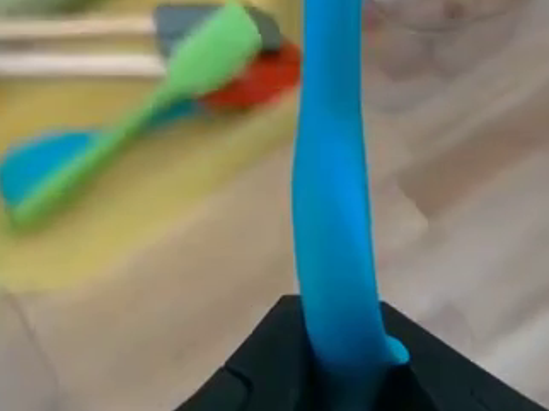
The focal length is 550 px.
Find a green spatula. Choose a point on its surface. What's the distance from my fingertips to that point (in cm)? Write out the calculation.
Where the fingertips would meet: pixel (335, 333), depth ≈ 11.0 cm
Green spatula: pixel (217, 50), depth ≈ 34.8 cm
Forward = object depth − fingertip depth = 34.8 − 11.0 = 23.8 cm
Right of the fingertips ≈ -5.2 cm
Down from the fingertips ≈ -13.7 cm
Distance = √(forward² + right² + down²) = √(23.8² + (-5.2)² + (-13.7)²) = 27.9 cm
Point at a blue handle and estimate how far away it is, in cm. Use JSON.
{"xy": [357, 353], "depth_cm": 8.8}
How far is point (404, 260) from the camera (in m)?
0.35
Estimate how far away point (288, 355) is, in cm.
8.1
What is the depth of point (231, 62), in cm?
34.9
